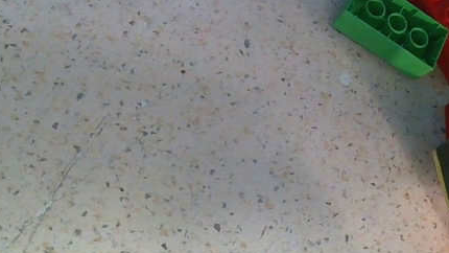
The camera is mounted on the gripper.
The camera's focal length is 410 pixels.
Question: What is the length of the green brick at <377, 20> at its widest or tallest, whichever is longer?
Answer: around 6.3 centimeters

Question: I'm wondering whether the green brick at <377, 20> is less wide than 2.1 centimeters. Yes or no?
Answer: no

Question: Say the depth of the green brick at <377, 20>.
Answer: around 24.0 centimeters

